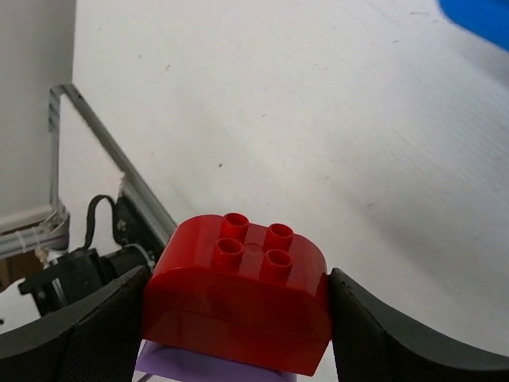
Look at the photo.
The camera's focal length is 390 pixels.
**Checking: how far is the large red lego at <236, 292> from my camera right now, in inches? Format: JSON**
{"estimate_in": 4.8}

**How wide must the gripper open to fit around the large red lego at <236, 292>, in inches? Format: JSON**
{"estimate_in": 2.2}

